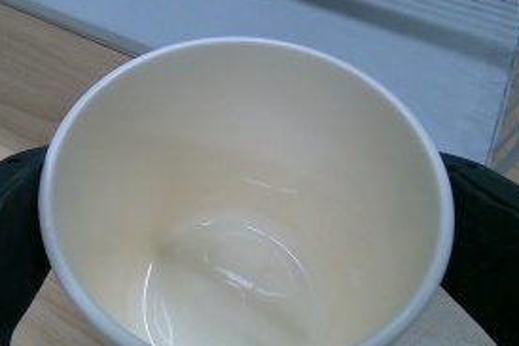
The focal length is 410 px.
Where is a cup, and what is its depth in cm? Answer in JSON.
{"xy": [247, 212], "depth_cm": 14.3}
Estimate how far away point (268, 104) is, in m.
0.112
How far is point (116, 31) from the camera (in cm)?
23.2
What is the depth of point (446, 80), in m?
0.204
